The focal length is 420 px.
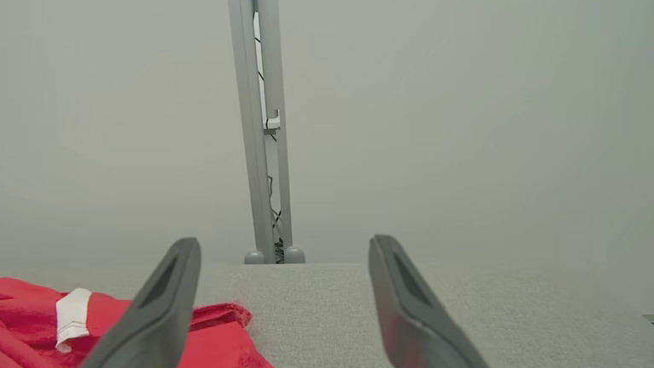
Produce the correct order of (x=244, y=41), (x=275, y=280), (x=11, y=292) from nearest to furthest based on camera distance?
(x=11, y=292) < (x=275, y=280) < (x=244, y=41)

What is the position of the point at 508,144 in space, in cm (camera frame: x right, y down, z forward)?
(29.2, -6.2, 72.5)

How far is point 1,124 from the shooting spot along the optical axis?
2.161 feet

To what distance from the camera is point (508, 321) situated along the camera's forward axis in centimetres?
36.8

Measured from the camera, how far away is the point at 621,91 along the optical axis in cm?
70.1

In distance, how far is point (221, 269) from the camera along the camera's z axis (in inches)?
18.13

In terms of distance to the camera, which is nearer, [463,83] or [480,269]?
[480,269]

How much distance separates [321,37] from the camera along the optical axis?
2.192ft

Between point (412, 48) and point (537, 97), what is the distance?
21.2 centimetres

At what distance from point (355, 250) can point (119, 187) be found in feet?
1.446

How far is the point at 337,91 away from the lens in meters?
0.694

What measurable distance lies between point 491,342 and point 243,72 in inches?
20.62

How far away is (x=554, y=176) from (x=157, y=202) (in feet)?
2.237

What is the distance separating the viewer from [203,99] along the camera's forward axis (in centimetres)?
67.4

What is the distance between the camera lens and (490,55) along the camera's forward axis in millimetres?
682

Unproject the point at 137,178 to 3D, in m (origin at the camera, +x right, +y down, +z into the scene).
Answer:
(-0.334, -0.010, 0.704)

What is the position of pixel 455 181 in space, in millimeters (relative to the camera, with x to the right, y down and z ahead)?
(215, -3, 743)

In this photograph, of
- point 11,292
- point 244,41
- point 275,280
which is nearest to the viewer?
point 11,292

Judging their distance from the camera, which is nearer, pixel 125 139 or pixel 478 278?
pixel 478 278

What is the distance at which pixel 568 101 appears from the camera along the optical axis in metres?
0.705

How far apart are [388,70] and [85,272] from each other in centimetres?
52.4

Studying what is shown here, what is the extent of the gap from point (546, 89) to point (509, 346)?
1.624 feet

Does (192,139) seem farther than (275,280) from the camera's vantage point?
Yes
